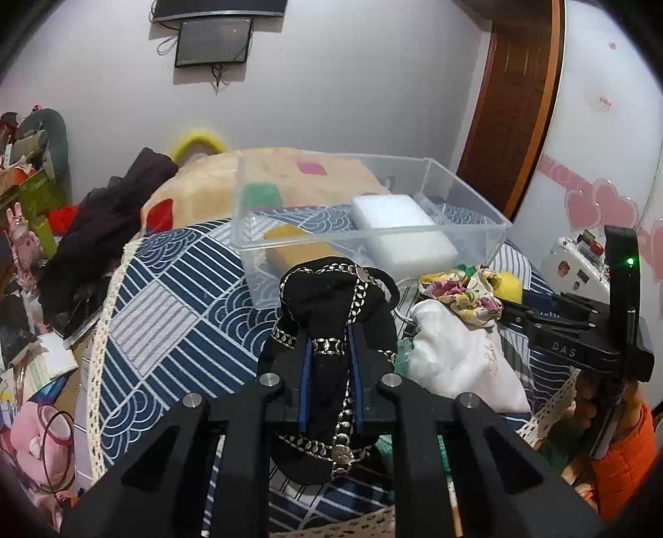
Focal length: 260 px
how far away is the surface at (507,328) from the camera in this shot

21.2 centimeters

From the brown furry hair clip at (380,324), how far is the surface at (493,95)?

I can't tell, because I don't see any brown furry hair clip.

Let me know the depth of the beige blanket at (207,186).

49.8 centimeters

Check whether the camera can see a wooden door. Return a boolean.

true

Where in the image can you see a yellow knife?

I'd need a view that shows the yellow knife, and this one doesn't.

Where in the image do you see a yellow sponge, and how far from the camera (in centimetres)?

(290,244), 15.6 centimeters

Please determine how far apart the surface at (467,140) and the white sponge at (394,211) are.

223.2 centimeters

Measure how far the surface at (398,176) and the surface at (352,347) are from each other.

28.0 centimeters

